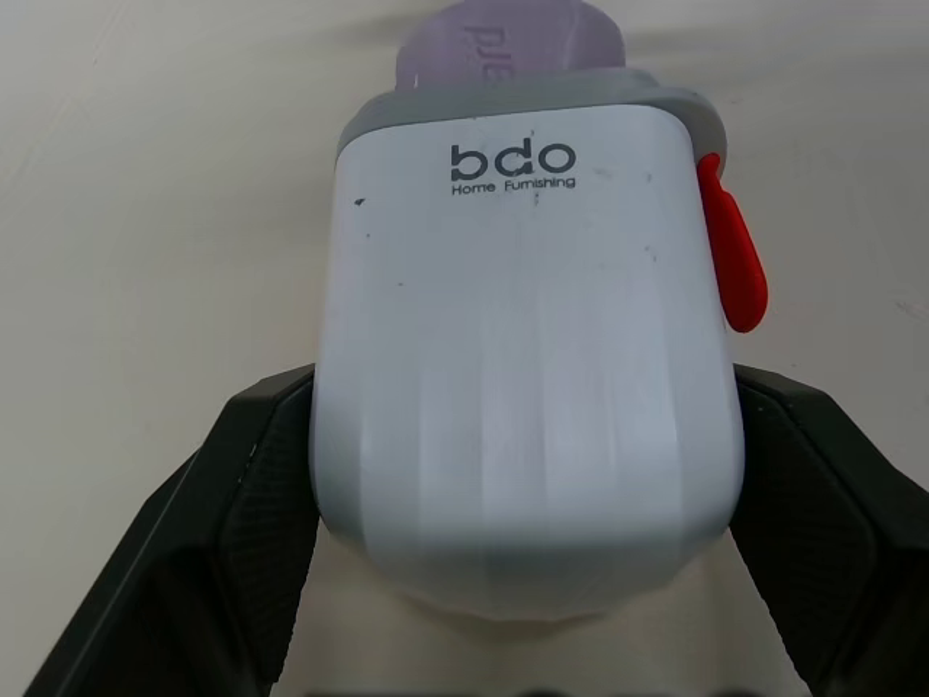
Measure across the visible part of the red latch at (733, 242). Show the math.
Actual size ≈ 3.3 cm
Edge pixels: (716, 153), (751, 330)
Size in pixels = √((751 − 716)² + (330 − 153)²) = 180 px
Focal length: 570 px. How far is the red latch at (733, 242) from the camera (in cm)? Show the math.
Depth = focal length × actual size / size in pixels = 570 × 3.3 / 180 = 10.4 cm
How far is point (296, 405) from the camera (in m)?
0.08
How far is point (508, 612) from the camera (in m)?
0.08
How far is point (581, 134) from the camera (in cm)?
9.0
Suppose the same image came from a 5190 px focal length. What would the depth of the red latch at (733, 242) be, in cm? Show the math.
Depth = focal length × actual size / size in pixels = 5190 × 3.3 / 180 = 95.2 cm
